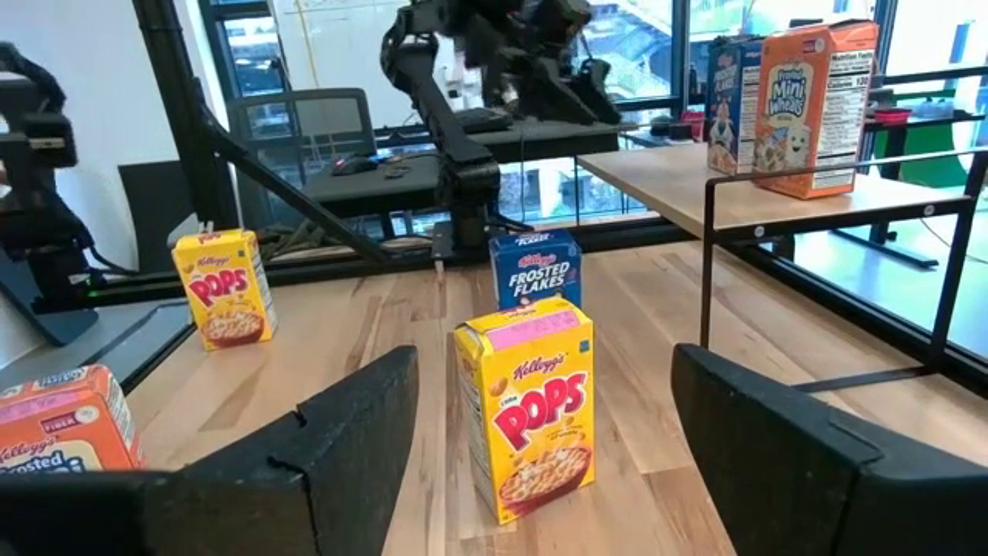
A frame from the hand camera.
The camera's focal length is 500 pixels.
[INFO] the yellow box seen at (528, 405) z distance from camera: 28.7cm.
[INFO] wrist-cam vertical offset from the gripper axis to the yellow box seen at (528, 405): 11.3cm down.
